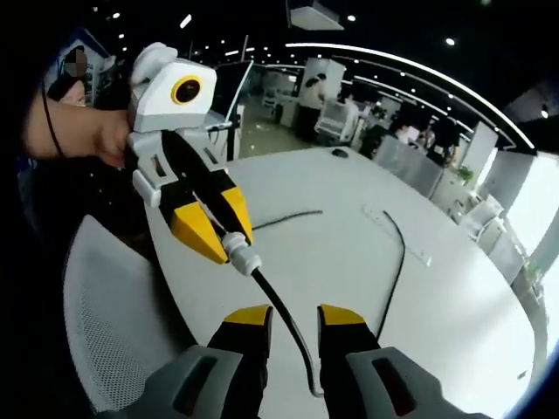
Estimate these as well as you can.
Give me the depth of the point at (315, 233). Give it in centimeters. 46.2 centimeters
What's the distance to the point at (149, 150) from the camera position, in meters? 0.113 meters
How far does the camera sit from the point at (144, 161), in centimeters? 10.5 centimeters
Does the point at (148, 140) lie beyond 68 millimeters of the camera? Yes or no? yes
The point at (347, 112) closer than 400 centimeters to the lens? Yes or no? yes
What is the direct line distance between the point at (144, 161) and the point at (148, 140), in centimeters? 2.7 centimeters
